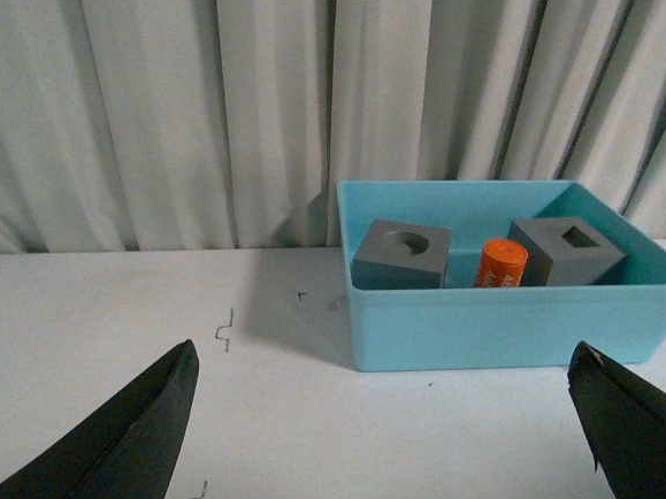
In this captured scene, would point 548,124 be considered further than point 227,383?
Yes

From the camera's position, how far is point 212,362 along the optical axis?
45.1 centimetres

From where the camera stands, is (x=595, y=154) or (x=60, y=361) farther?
(x=595, y=154)

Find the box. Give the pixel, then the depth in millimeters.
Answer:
(505, 319), 403 millimeters

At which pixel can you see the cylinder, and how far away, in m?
(502, 262), 0.444 m

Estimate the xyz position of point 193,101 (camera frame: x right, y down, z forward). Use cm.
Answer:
(-15.7, -16.6, 51.5)

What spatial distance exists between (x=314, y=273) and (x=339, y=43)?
0.271 m

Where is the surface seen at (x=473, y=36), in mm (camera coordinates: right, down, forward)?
(157, -239, 512)

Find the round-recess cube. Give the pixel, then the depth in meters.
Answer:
(402, 256), 0.464 meters

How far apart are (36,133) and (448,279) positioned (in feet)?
1.686

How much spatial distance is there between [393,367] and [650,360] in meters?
0.263

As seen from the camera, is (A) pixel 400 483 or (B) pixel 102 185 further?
(B) pixel 102 185

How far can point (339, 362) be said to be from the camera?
1.484ft

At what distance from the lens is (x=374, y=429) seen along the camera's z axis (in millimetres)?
386

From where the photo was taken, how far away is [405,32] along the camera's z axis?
19.06 inches

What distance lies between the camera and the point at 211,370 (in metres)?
0.442

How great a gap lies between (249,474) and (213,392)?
91mm

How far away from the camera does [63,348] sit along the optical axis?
0.467 meters

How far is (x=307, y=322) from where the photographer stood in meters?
0.503

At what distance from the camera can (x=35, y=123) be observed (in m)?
0.510
